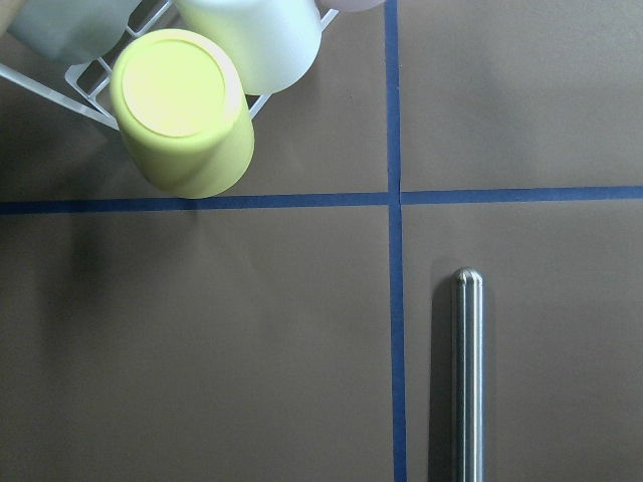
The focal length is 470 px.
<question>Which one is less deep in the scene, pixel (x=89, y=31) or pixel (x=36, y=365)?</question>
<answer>pixel (x=89, y=31)</answer>
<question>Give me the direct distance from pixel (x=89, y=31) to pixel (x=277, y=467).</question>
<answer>approx. 32.6cm</answer>
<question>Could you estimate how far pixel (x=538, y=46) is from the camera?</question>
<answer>approx. 34.8cm</answer>
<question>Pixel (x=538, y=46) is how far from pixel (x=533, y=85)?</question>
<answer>approx. 2.9cm</answer>
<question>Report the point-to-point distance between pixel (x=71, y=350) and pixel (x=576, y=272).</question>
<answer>approx. 39.2cm</answer>
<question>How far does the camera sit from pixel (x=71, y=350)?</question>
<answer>approx. 36.6cm</answer>
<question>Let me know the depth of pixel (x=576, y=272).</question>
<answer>approx. 35.0cm</answer>
